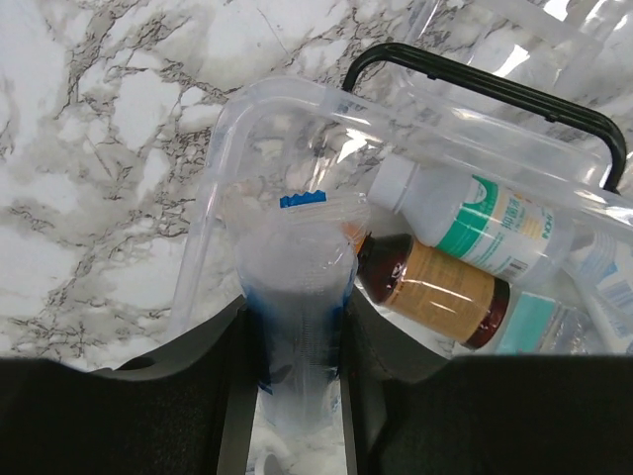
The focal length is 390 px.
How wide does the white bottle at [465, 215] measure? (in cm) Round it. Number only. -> 4
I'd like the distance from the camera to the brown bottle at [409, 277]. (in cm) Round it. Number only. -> 20
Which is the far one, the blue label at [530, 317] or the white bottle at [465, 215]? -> blue label
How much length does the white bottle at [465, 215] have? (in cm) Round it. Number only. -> 10
